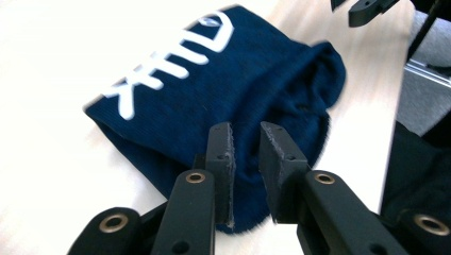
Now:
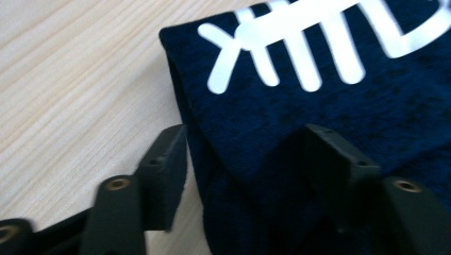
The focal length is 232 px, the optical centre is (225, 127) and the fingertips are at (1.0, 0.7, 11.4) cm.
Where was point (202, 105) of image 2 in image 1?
[127, 129]
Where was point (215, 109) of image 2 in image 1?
[134, 126]
